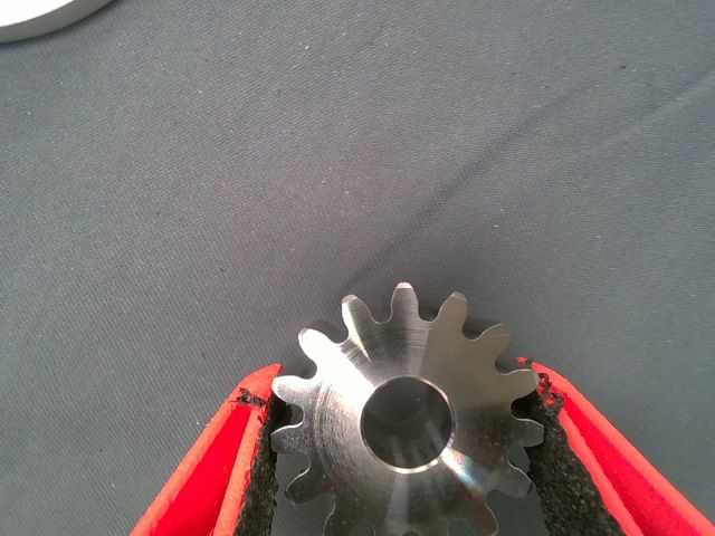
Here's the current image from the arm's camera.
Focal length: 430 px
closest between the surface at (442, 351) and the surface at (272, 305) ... The surface at (442, 351)
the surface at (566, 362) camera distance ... 5.0 inches
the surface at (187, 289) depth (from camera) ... 4.5 inches
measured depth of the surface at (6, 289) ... 4.4 inches
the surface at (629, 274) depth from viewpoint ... 5.1 inches
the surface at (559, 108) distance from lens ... 4.9 inches
